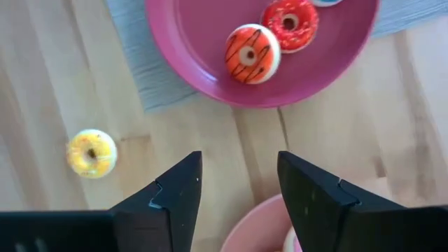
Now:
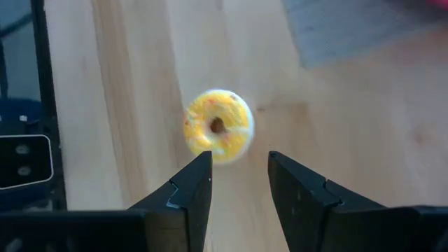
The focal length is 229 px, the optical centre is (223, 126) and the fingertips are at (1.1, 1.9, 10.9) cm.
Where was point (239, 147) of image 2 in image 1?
[105, 168]
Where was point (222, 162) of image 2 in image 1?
[95, 177]
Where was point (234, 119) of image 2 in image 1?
[101, 150]
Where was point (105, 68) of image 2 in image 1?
out of view
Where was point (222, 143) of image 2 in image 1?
[94, 166]
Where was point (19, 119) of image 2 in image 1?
out of view
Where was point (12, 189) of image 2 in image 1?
out of view
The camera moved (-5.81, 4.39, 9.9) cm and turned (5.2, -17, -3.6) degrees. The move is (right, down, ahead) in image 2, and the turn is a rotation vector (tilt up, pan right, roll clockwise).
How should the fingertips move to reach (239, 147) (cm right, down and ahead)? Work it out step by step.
Match in image 1: (105, 168)
Lens distortion: small
With the camera's turn undone = (105, 168) rotated by (-5.2, 17, 3.6) degrees = (177, 180)
Shift in x = 177 - 239 = -62 px
Pixels from centre = 177 - 223 = -46 px
Depth = (focal length * move right - pixels from centre * move ahead) / shift = (229 * (-5.81) - (-46) * 9.9) / (-62) = (-1330.49 - (-455.4)) / (-62) = -875.09 / (-62) = 14.1 cm
Right of the camera = (x - centre x) * depth / focal length = (239 - 223) * 14.1 / 229 = 1.0 cm
Down from the camera = (y - centre y) * depth / focal length = (147 - 126) * 14.1 / 229 = 1.3 cm
From the fingertips = (right, down, depth) - fingertips = (1.0, 1.3, 14.1) - (1.1, 1.9, 10.9) = (-0.1, -0.6, 3.2) cm
Would the fingertips close on that exact spot? no
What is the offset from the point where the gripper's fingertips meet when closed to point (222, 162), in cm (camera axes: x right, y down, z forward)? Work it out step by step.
Match in image 1: (95, 177)
Lens distortion: small
With the camera's turn undone = (95, 177) rotated by (-5.2, 17, 3.6) degrees = (169, 187)
Shift in x = 169 - 222 = -53 px
Pixels from centre = 169 - 223 = -54 px
Depth = (focal length * move right - pixels from centre * move ahead) / shift = (229 * (-5.81) - (-54) * 9.9) / (-53) = (-1330.49 - (-534.6)) / (-53) = -795.89 / (-53) = 15.0 cm
Right of the camera = (x - centre x) * depth / focal length = (222 - 223) * 15.0 / 229 = -0.1 cm
Down from the camera = (y - centre y) * depth / focal length = (162 - 126) * 15.0 / 229 = 2.4 cm
From the fingertips = (right, down, depth) - fingertips = (-0.1, 2.4, 15.0) - (1.1, 1.9, 10.9) = (-1.2, 0.5, 4.1) cm
Would the fingertips close on that exact spot? no
